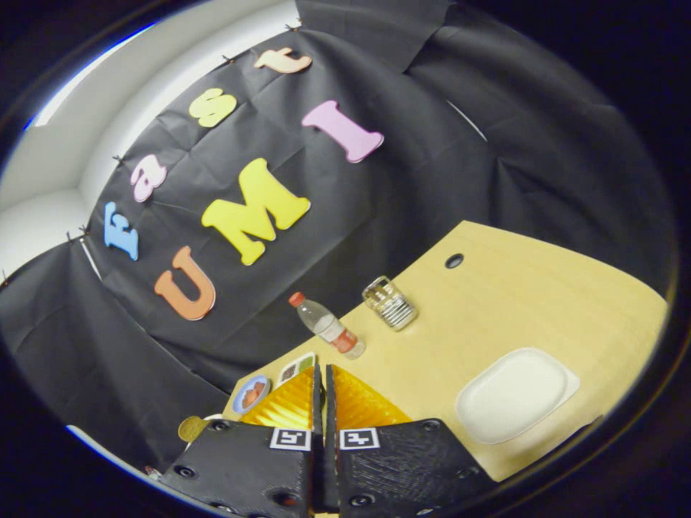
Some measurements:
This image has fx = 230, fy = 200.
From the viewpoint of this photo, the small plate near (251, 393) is 61.8 centimeters away.
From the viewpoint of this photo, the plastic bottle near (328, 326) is 48.8 centimeters away.
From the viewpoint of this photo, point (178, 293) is 82.6 centimeters away.
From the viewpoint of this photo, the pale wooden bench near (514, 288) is 34.7 centimeters away.
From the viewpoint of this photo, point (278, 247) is 82.8 centimeters away.
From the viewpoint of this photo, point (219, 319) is 85.7 centimeters away.
